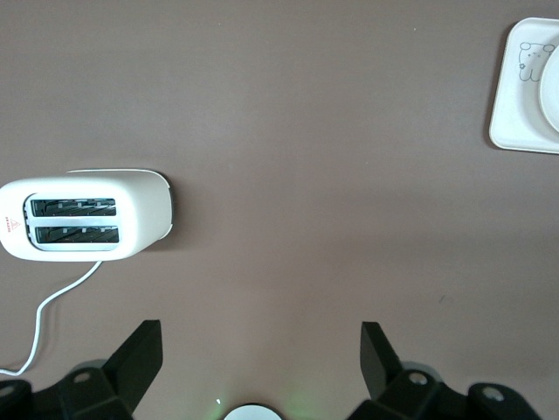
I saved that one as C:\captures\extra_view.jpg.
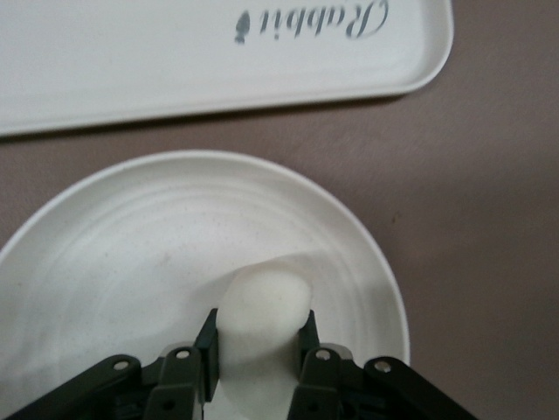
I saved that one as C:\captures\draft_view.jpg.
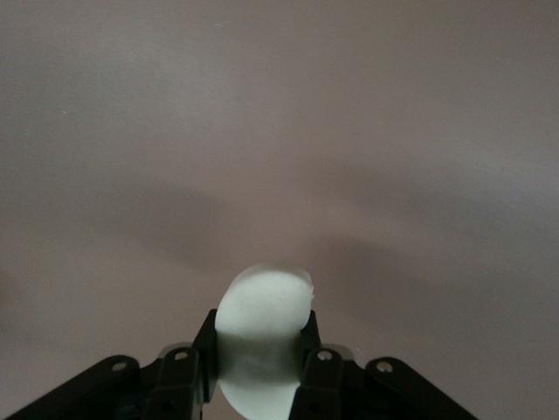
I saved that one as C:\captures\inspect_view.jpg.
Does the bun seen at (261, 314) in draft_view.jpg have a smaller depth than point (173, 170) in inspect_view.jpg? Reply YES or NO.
YES

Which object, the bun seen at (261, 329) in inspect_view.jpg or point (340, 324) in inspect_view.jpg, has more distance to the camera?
point (340, 324) in inspect_view.jpg

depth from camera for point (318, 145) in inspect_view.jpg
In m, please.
about 0.255 meters

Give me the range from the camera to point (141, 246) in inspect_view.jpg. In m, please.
about 0.286 meters

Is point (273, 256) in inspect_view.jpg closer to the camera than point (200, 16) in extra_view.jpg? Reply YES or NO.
YES

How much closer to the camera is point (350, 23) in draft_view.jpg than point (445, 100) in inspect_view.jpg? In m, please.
0.060 meters

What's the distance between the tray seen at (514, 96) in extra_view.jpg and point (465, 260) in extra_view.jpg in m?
about 0.314 meters

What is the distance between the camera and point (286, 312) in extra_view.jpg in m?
about 0.696 meters

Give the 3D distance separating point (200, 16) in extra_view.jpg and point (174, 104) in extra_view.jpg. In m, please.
about 0.159 meters

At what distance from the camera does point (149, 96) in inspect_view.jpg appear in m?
about 0.258 meters

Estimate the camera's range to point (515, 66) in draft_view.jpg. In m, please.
about 0.197 meters

